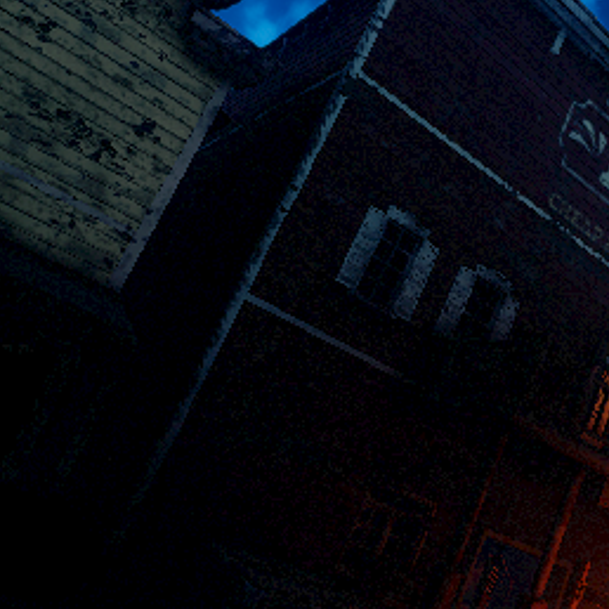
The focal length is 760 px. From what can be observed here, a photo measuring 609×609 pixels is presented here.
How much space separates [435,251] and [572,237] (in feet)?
10.7

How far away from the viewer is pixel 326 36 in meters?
14.5

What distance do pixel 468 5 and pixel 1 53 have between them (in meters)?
7.35

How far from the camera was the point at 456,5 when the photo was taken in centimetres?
1291

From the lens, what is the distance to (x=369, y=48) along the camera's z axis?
12.2 m

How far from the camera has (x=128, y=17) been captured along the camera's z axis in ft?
35.3

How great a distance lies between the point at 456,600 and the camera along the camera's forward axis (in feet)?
42.2

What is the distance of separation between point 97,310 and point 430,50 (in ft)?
24.0

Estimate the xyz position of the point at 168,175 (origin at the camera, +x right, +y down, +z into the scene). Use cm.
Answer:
(-169, -175, 1093)

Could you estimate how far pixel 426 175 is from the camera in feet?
41.6

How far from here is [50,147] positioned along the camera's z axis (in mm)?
10415

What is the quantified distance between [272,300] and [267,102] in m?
5.87

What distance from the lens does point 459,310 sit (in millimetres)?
12876

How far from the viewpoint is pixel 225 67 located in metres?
11.1

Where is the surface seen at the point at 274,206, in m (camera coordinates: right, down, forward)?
(-0.32, -1.50, 11.92)

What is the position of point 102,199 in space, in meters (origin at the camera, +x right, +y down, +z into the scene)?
(-2.44, -1.36, 10.65)

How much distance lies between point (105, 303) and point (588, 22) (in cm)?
1032
